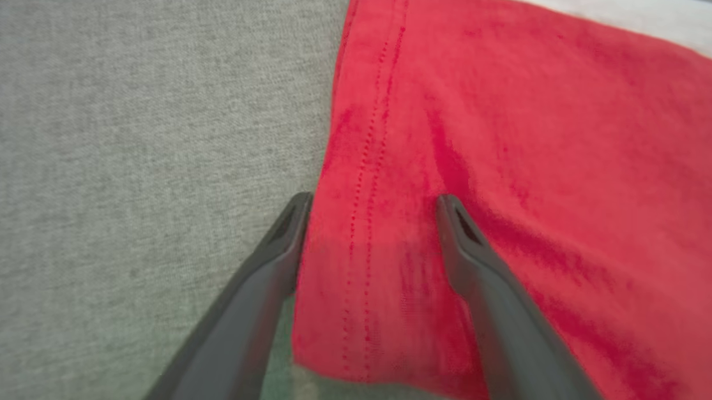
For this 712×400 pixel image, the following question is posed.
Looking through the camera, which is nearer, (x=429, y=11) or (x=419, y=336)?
(x=419, y=336)

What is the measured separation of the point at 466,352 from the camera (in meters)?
0.086

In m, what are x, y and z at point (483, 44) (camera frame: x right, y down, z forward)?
(0.049, -0.060, 0.115)

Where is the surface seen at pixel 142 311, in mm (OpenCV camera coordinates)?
(-58, 31, 87)

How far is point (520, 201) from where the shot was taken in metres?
0.098

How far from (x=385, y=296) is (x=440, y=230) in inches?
0.98

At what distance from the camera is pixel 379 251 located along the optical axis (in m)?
0.093

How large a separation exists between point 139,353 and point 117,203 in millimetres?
43

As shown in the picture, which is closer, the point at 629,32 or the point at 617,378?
the point at 617,378

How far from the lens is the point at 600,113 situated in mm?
109

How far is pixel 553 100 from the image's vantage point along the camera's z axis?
110mm

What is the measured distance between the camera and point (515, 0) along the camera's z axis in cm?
11.9

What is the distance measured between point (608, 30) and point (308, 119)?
0.125m

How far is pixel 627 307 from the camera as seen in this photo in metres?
0.090

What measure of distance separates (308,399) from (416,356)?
0.102 feet

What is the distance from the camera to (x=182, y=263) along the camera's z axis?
0.091m

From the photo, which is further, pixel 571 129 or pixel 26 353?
pixel 571 129

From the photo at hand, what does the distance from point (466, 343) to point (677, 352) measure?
0.064 metres

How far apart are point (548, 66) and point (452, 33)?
0.039 meters

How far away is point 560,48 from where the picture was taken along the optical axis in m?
0.115

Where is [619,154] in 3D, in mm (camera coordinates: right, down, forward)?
(94, -16, 106)
